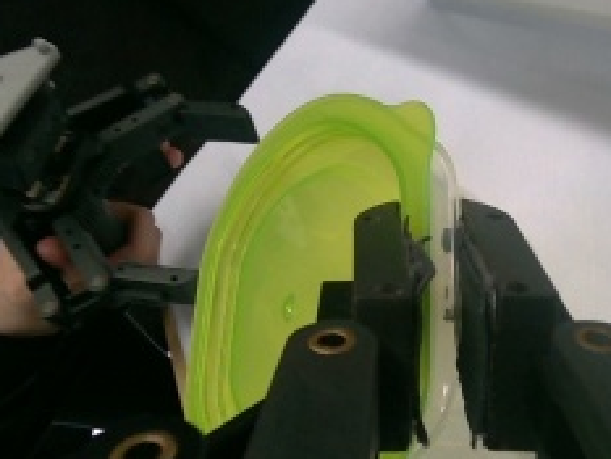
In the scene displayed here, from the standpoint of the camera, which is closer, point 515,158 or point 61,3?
point 515,158

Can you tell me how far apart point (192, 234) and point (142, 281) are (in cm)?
15.9

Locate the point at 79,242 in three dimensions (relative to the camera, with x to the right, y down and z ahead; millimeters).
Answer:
(-102, 6, 277)

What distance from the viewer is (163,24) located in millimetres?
1153

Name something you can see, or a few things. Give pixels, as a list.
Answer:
- container (297,258)

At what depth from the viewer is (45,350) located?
15.92 inches

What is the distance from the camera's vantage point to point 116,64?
1150 millimetres

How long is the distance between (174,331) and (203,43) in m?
0.930

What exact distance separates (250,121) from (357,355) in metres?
0.255

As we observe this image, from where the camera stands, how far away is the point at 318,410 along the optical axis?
0.062 meters

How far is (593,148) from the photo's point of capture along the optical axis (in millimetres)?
201

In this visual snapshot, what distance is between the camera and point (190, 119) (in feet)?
1.050

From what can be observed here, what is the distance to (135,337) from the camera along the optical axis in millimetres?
486

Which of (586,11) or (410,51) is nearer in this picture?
(586,11)

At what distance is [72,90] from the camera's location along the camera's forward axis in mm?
1139

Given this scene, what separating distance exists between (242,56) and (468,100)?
1029mm

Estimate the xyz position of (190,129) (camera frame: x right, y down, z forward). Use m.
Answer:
(-0.063, -0.056, 0.327)

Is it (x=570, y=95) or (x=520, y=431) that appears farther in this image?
(x=570, y=95)
